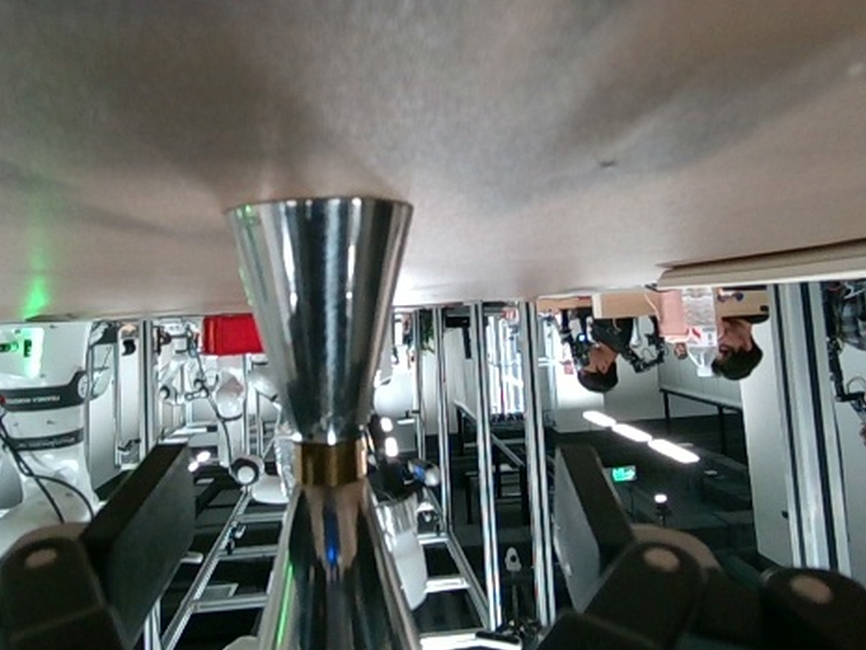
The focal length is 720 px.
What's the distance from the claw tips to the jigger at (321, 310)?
51 mm
